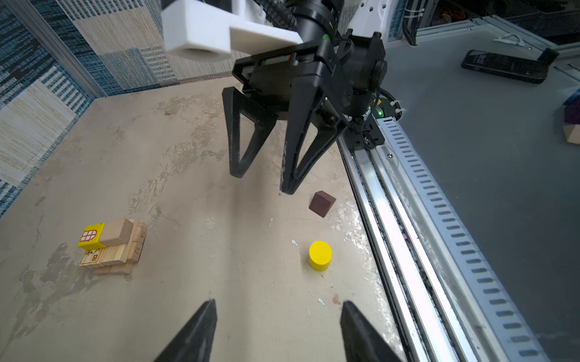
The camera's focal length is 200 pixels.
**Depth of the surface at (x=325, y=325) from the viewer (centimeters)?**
24.9 cm

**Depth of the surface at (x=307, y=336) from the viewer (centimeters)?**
24.5 cm

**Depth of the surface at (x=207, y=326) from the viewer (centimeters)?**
8.1 cm

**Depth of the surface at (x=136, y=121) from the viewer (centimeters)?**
55.7 cm

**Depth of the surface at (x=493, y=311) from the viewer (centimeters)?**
23.6 cm

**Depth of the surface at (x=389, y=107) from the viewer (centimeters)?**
45.6 cm

